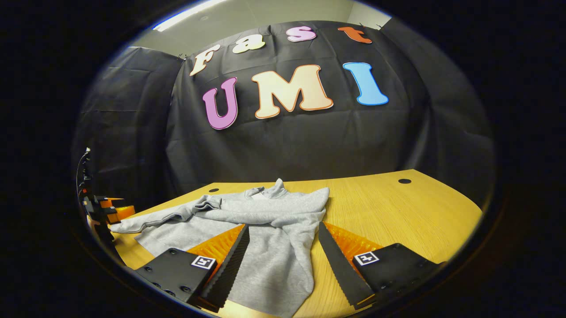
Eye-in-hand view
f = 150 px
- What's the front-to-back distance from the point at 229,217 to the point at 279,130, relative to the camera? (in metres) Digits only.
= 0.325
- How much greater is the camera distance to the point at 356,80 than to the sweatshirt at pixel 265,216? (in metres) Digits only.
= 0.202
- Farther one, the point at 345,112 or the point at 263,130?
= point at 263,130
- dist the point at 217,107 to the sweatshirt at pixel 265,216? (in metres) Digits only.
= 0.742
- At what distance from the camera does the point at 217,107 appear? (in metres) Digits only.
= 0.706
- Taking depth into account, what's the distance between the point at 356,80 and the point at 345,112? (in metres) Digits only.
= 0.209
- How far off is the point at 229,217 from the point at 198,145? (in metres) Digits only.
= 0.708
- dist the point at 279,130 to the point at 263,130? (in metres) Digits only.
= 0.080
